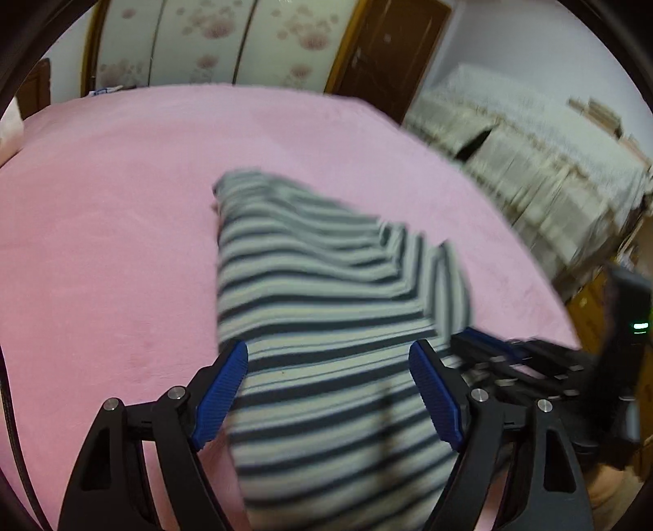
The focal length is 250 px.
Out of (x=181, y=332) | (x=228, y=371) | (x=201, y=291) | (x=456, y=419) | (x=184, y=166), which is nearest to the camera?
(x=456, y=419)

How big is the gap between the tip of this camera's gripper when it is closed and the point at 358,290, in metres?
0.076

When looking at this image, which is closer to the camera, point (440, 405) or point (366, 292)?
point (440, 405)

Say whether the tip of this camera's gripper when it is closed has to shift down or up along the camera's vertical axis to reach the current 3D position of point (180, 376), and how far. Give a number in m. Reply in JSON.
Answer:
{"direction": "down", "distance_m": 0.033}

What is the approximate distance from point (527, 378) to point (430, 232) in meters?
0.279

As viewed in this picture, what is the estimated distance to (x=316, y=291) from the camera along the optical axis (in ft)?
0.591

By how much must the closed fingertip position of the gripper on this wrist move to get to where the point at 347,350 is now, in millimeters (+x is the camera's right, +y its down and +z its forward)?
(16, 14, 32)

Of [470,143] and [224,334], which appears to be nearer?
[224,334]

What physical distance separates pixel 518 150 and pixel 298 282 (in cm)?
127.9

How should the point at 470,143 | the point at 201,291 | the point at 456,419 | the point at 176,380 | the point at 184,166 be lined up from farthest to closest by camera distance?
the point at 470,143
the point at 184,166
the point at 201,291
the point at 176,380
the point at 456,419

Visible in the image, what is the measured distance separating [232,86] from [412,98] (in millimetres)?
2266

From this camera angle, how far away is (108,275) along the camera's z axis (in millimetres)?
166

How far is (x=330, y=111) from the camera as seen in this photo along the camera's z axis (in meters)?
0.793

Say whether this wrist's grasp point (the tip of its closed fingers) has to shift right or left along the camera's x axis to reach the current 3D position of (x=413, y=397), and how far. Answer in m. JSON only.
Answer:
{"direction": "right", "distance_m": 0.062}

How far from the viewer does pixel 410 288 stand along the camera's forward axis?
216 mm

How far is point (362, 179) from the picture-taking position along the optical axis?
16.13 inches

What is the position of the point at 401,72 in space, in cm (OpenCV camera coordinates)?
(83.5, -221.7, 196.8)

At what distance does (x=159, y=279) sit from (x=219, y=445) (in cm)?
14.4

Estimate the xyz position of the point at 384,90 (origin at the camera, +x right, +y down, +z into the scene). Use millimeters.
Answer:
(651, -2032, 2135)

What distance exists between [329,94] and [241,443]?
2171mm

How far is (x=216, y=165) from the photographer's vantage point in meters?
0.329

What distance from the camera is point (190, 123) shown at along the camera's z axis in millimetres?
446

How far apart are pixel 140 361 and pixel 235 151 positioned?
366 mm

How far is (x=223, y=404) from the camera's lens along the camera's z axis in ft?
0.268

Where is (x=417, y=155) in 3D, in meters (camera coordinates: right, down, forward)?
(0.273, -0.357, 0.641)

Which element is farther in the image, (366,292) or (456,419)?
(366,292)

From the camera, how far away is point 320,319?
0.552 feet
